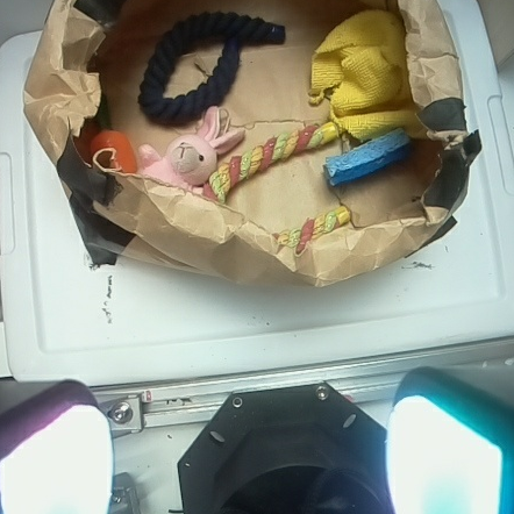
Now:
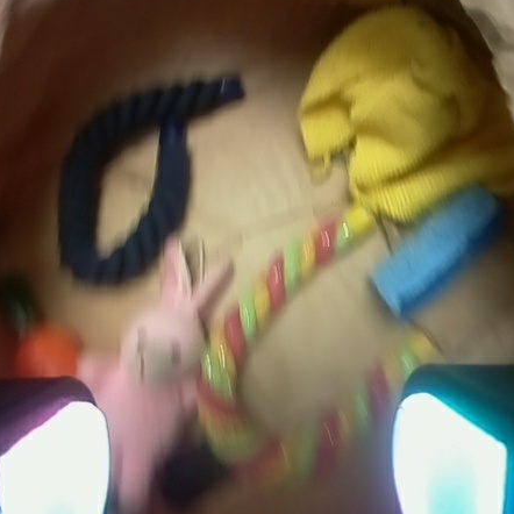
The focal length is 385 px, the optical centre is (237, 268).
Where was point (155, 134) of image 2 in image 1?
[221, 45]
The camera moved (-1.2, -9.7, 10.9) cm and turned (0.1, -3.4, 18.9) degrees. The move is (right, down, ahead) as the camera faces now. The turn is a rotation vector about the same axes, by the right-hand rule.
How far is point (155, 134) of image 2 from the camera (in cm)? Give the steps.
In image 1: (221, 45)
Lens distortion: small
Without the rotation = (221, 45) rotated by (-0.1, 3.4, -18.9) degrees = (173, 61)
Parallax in y = 61 − 134 = -73 px
Pixels from centre = 61 − 268 = -207 px
Depth = (focal length × move down − pixels from centre × move ahead) / parallax = (385 × (-9.7) − (-207) × 10.9) / (-73) = (-3734.5 − (-2256.3)) / (-73) = -1478.2 / (-73) = 20.2 cm
